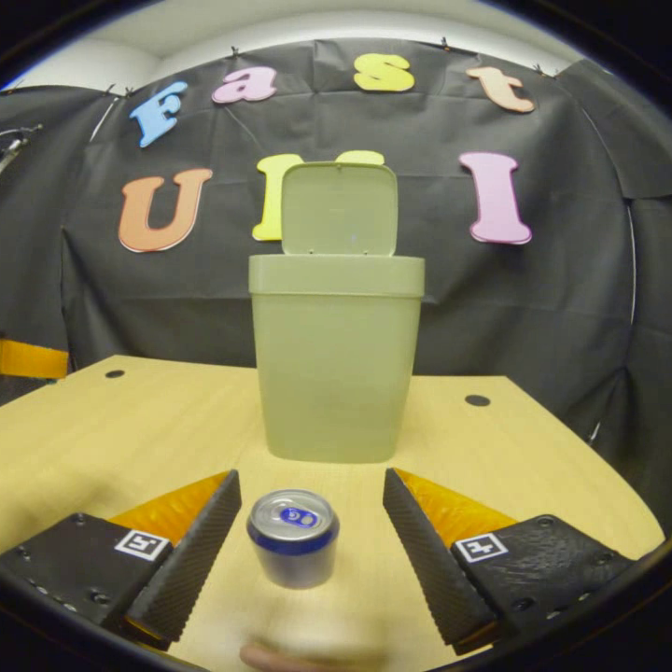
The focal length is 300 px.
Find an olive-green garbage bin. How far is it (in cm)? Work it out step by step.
Location: (333, 364)
Edge pixels: (252, 312), (419, 312)
Size in pixels = 419 − 252 = 167 px
Physical size ≈ 18.2 cm
Distance from the camera = focal length × physical size / size in pixels = 300 × 18.2 / 167 = 32.7 cm
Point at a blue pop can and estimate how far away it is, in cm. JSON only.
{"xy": [293, 535], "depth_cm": 12.8}
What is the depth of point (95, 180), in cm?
65.3
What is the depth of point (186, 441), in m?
0.412
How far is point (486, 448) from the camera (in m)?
0.381
